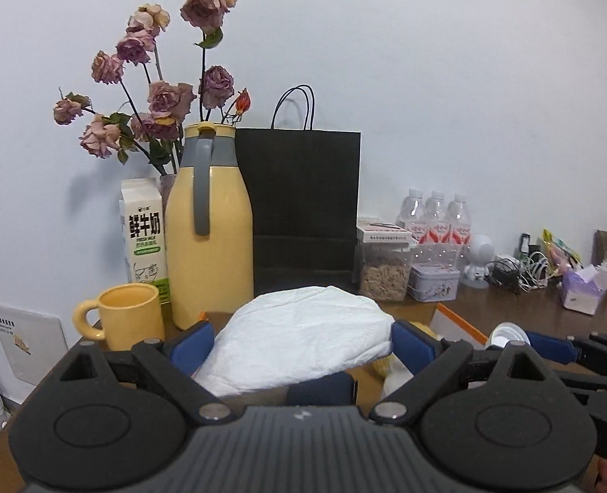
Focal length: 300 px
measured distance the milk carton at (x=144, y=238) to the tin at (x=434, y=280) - 22.4 in.
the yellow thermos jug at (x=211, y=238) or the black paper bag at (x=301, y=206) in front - The yellow thermos jug.
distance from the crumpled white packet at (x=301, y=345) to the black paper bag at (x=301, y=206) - 17.3 in.
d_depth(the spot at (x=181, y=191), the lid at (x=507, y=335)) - 8.5 in.
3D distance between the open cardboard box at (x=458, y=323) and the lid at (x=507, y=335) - 7.0 in.
